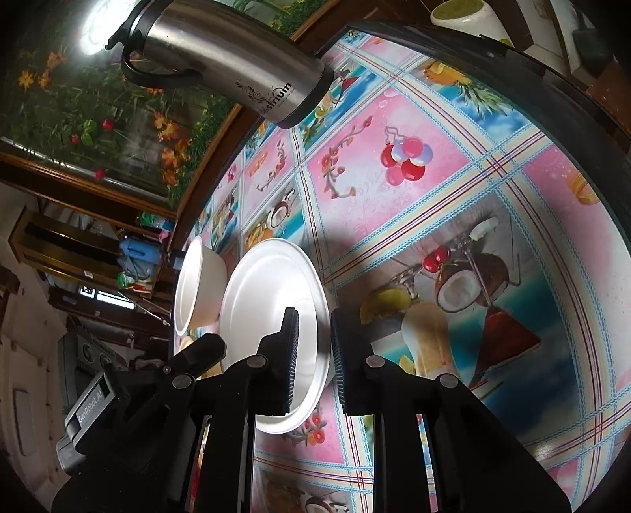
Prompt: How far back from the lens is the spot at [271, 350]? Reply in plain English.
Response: Looking through the camera, the spot at [271, 350] is about 0.086 metres away.

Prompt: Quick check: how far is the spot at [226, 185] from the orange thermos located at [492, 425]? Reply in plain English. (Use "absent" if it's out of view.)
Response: absent

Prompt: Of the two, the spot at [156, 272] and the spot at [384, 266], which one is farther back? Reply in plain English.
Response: Between the spot at [156, 272] and the spot at [384, 266], the greater distance from the camera belongs to the spot at [156, 272].

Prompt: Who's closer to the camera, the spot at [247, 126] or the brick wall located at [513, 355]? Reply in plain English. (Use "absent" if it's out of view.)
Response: absent

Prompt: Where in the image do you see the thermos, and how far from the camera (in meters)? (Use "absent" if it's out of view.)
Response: [236, 66], 0.217 metres

